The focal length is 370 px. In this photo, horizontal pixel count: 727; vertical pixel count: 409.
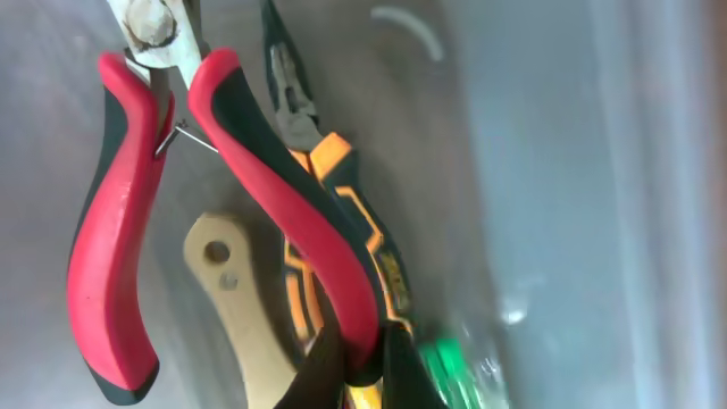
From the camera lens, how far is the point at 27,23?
0.506 feet

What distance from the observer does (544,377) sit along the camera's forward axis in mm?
200

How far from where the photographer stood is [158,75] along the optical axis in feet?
0.28

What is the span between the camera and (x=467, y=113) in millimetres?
181

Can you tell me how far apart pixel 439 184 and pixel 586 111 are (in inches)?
3.41

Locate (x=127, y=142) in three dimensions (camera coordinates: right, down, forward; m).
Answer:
(-0.053, -0.014, 0.084)

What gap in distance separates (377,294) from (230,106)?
0.06 meters

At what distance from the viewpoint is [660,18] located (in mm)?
188

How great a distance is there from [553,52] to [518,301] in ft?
0.42

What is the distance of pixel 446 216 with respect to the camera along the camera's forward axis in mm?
184

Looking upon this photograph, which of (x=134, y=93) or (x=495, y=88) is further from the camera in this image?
(x=495, y=88)

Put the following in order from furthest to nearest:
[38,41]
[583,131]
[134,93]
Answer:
1. [583,131]
2. [38,41]
3. [134,93]

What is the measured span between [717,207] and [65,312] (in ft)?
1.11

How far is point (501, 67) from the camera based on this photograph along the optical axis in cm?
18.1

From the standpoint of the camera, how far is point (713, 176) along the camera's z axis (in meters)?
0.20

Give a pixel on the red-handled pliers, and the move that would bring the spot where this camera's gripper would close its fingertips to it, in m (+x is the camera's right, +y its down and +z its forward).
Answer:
(267,170), offset (-0.021, -0.042, -0.012)

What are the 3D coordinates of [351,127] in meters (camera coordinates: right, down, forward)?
(-0.004, -0.036, 0.174)

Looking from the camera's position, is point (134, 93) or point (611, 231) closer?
point (134, 93)
